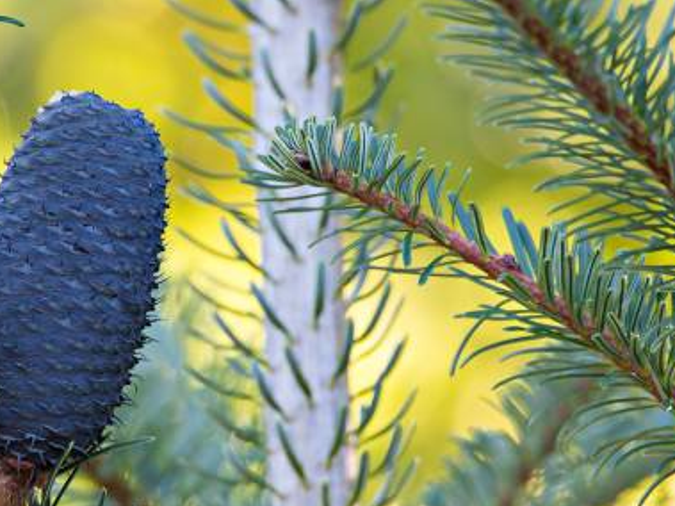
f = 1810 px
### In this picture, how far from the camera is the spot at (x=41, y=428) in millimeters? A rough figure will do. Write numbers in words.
three hundred twenty-one millimetres

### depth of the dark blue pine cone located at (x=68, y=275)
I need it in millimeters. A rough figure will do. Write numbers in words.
three hundred twenty-three millimetres

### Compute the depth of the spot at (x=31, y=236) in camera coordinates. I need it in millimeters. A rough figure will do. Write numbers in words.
three hundred twenty-four millimetres

